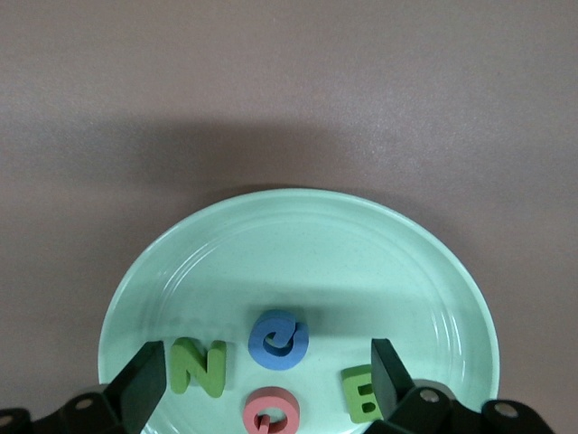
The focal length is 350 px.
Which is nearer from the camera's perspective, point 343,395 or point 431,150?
point 431,150

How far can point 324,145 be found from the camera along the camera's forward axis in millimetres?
174

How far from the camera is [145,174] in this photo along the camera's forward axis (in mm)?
180

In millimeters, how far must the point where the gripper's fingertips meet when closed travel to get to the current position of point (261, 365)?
32

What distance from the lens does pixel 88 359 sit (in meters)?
0.203

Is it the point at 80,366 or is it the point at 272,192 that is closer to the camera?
the point at 272,192

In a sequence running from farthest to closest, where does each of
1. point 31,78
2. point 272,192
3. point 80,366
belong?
1. point 80,366
2. point 31,78
3. point 272,192

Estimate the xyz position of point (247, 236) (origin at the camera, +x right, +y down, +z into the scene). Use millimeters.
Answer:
(-22, 9, 179)

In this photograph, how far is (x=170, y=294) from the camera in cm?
18.4

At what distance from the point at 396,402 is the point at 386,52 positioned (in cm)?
14.8

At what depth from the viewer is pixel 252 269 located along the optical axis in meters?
0.184

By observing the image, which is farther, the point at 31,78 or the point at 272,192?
the point at 31,78

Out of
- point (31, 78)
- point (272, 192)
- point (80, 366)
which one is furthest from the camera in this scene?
point (80, 366)

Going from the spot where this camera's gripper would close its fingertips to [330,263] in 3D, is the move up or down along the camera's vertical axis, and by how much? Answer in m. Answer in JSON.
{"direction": "up", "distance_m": 0.036}

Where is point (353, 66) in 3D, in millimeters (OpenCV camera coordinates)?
(30, -73, 167)

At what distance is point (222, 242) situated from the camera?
0.586 ft

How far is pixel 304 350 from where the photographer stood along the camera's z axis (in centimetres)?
18.7

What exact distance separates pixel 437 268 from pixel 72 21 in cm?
21.3

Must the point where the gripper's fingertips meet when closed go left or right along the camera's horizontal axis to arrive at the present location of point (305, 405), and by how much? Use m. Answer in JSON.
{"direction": "right", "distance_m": 0.019}

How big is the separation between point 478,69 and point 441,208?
0.068 metres

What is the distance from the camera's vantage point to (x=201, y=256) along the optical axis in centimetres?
18.0

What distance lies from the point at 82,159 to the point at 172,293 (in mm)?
84

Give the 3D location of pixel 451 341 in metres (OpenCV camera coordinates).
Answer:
(0.085, 0.065, 0.184)

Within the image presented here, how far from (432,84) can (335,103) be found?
4.7 cm

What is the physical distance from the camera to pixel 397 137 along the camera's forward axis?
172 millimetres

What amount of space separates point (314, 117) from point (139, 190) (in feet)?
0.320

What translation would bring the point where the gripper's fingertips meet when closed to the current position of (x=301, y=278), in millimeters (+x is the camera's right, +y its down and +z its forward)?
(16, -28, 21)
